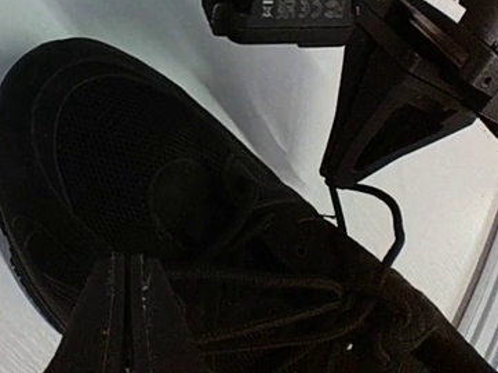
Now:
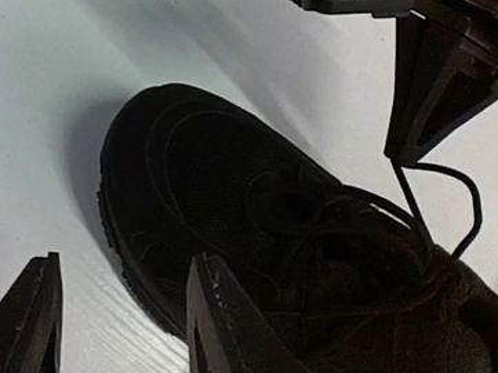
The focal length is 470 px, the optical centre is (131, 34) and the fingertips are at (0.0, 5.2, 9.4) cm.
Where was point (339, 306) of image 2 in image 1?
[261, 331]
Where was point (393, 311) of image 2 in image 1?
[330, 340]
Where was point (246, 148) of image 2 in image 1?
[159, 125]
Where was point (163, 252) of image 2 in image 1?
[46, 242]
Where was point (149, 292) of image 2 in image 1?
[36, 287]
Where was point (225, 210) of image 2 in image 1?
[124, 201]
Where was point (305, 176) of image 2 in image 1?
[233, 168]
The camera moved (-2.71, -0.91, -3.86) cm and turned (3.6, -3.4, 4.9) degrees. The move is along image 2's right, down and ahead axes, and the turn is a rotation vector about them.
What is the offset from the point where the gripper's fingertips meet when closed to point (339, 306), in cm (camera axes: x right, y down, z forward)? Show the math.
In image 1: (261, 331)
Lens distortion: too large to triangulate
Estimated depth ≈ 16.0 cm
Right of the camera ≈ 8.7 cm
Down from the camera ≈ 11.3 cm
Offset = (right, down, depth) - fingertips = (8.7, 11.3, 16.0) - (0.0, 5.2, 9.4) = (8.7, 6.1, 6.6) cm
Would the fingertips close on that exact spot? no
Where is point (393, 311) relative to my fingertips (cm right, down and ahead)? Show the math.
In image 1: (330, 340)
Lens distortion: too large to triangulate
Estimated depth ≈ 15.1 cm
Right of the camera ≈ 10.9 cm
Down from the camera ≈ 11.5 cm
Offset = (right, down, depth) - fingertips = (10.9, 11.5, 15.1) - (0.0, 5.2, 9.4) = (10.9, 6.3, 5.7) cm
Would the fingertips close on that exact spot? no
